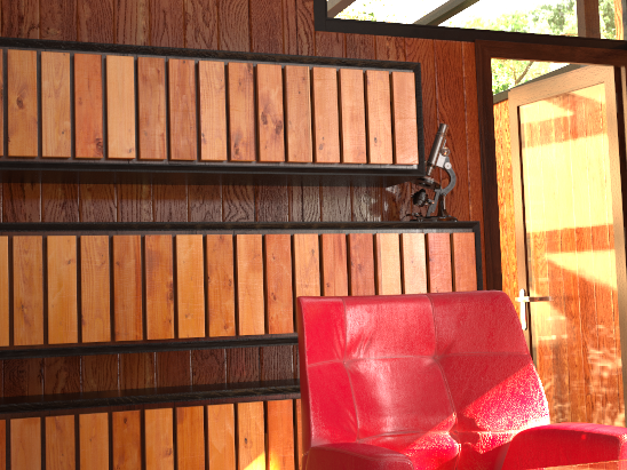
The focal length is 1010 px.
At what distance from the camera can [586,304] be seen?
4.29 metres

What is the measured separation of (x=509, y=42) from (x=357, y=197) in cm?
90

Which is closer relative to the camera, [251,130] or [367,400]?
[367,400]

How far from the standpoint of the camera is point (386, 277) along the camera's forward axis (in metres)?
3.30

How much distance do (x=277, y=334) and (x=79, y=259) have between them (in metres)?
0.65

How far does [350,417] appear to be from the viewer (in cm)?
232

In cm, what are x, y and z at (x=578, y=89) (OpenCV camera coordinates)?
(114, -63, 433)

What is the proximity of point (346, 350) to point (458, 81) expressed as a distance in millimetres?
1699

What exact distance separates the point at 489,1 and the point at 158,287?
1.79 meters

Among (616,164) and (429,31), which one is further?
(616,164)

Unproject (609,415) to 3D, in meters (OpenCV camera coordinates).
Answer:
(1.22, 0.75, 4.18)

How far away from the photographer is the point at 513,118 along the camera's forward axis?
4.68 metres

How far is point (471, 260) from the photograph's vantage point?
3.41 m

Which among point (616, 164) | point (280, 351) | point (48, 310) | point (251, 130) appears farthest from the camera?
point (616, 164)

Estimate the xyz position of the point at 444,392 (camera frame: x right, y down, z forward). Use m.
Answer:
(0.32, 0.38, 2.45)

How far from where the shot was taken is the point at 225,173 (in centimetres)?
316

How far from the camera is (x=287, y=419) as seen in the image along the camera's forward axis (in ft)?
10.3

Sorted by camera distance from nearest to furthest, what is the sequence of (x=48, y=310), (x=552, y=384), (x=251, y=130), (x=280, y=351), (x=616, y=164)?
(x=48, y=310) < (x=251, y=130) < (x=280, y=351) < (x=616, y=164) < (x=552, y=384)

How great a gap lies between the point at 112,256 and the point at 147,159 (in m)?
0.31

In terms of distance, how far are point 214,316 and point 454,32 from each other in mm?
1514

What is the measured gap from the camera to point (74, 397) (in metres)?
3.04

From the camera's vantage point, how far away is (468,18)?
388 cm

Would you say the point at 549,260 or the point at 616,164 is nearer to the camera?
the point at 616,164
